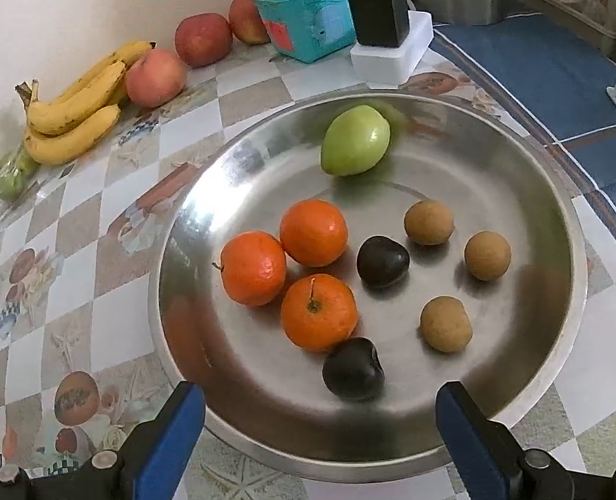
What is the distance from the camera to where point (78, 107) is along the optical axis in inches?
13.69

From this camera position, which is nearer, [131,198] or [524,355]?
[524,355]

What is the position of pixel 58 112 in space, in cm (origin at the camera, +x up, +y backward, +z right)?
(18.1, -34.7, -30.7)

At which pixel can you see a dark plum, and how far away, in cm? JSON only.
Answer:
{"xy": [353, 369], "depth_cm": 15.1}

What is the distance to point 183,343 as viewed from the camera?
17.7 centimetres

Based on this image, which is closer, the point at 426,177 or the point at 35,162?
the point at 426,177

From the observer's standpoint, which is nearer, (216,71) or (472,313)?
(472,313)

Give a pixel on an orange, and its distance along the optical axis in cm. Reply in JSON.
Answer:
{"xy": [318, 312], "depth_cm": 16.1}

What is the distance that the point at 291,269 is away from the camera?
211 millimetres

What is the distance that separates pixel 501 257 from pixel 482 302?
1.03 inches

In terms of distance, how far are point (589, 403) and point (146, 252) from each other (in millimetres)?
300

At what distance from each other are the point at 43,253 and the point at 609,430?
0.47 meters

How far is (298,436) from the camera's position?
14.3 centimetres

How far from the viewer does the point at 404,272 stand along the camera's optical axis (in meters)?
0.18

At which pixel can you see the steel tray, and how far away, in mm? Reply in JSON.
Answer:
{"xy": [543, 375], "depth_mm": 115}

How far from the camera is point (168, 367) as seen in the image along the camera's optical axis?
0.16 metres

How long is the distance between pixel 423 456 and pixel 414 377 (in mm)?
51

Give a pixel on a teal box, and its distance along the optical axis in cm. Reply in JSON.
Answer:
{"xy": [304, 17], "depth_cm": 29.3}

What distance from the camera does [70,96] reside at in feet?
1.22

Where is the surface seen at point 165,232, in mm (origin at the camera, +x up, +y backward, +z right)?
(12, -211, -88)

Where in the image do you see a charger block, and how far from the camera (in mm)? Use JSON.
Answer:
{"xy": [378, 7], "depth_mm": 238}

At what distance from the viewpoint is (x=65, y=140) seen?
36.4 centimetres
